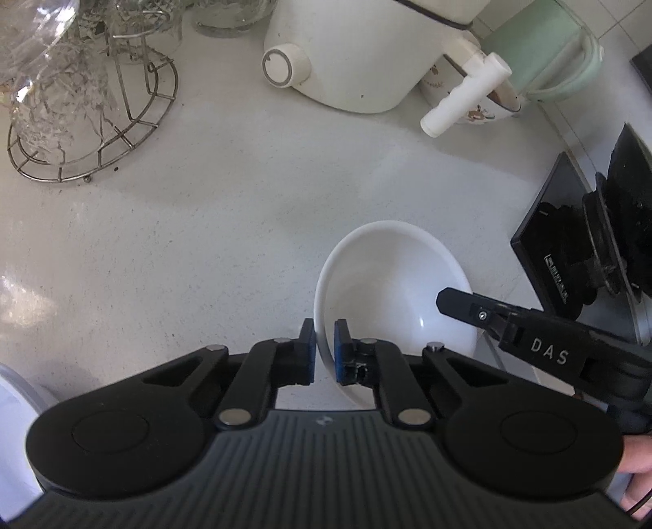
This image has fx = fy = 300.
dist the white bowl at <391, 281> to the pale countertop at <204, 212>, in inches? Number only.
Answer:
5.4
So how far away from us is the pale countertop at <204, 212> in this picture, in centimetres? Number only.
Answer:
19.5
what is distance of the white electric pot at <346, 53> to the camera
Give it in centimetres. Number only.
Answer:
20.0
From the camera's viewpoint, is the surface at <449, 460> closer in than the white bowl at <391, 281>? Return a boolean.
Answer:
true
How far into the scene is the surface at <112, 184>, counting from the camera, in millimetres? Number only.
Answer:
174
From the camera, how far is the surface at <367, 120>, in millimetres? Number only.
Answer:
279
